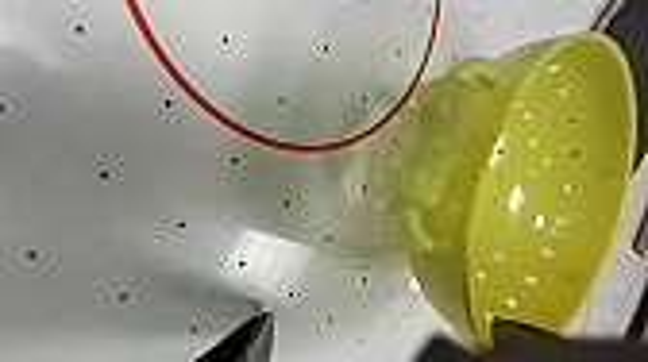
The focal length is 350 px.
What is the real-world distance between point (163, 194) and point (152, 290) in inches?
1.07

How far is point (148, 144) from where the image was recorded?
8.9cm

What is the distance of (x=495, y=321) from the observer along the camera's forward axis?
0.338 feet

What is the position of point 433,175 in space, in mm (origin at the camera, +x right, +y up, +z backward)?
(33, 2, -106)

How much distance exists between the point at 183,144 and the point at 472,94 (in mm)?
85

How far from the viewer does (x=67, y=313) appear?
3.36 inches

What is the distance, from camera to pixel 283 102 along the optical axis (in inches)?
4.30

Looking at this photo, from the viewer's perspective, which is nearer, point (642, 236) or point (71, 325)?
point (71, 325)

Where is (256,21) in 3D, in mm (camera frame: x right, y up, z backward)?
(-19, 45, -98)

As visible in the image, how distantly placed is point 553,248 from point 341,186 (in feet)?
0.365

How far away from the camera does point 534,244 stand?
0.167 m

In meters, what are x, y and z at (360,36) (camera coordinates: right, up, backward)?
(0.012, 0.049, -0.119)

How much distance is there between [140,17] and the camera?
0.083 m

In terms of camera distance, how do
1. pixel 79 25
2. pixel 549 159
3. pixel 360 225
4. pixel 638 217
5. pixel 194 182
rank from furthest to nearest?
pixel 638 217 > pixel 549 159 > pixel 360 225 > pixel 194 182 > pixel 79 25

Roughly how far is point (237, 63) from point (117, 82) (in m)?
0.030

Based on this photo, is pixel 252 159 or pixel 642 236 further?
pixel 642 236

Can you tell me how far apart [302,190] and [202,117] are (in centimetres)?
4.0

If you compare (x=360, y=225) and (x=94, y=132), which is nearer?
(x=94, y=132)

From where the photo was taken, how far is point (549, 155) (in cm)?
16.2

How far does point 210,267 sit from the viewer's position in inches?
4.10

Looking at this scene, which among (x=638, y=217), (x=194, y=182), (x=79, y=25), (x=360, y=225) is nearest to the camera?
(x=79, y=25)

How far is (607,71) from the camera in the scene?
0.423 feet

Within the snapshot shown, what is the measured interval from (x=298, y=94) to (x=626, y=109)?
13.0cm
